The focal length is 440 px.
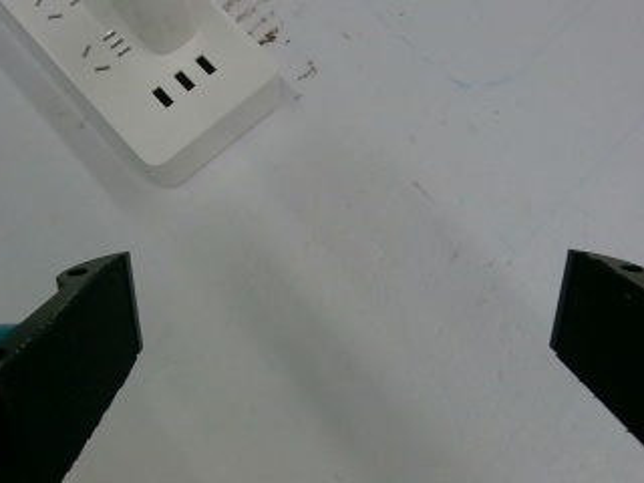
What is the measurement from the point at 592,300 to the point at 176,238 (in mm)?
190

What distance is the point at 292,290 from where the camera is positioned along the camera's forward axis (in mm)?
224

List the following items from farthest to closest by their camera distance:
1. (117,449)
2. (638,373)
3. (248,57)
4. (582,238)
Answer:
(582,238)
(248,57)
(117,449)
(638,373)

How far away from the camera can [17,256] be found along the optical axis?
8.53 inches

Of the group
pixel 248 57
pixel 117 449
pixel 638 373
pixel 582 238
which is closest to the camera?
pixel 638 373

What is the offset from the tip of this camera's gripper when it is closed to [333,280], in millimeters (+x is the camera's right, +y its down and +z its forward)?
(3, 12, 114)

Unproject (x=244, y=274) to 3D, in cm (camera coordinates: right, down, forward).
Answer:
(-4.0, 1.7, 22.4)

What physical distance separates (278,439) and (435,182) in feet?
0.514

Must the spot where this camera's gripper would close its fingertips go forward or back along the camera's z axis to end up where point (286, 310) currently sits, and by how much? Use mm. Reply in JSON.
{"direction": "forward", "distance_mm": 109}

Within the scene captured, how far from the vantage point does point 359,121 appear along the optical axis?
0.251 metres

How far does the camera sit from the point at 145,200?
0.752ft

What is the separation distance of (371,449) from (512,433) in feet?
0.227

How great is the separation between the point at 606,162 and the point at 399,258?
0.134 metres

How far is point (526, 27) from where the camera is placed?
275mm

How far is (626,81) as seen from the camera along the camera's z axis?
0.885 feet

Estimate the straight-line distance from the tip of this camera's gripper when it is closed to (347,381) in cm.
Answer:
12.0

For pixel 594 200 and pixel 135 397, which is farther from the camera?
pixel 594 200

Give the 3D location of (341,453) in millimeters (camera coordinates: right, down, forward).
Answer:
(9, 101, 207)

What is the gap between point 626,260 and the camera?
0.242 m

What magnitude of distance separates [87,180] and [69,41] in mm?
72

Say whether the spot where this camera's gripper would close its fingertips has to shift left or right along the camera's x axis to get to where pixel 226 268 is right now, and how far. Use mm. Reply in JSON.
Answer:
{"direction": "left", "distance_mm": 52}

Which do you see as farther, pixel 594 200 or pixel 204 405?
pixel 594 200

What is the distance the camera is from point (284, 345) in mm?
217

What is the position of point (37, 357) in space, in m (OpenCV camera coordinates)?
(-0.042, 0.017, 0.062)

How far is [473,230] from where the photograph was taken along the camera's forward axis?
24.0cm

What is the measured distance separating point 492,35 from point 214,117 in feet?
0.589
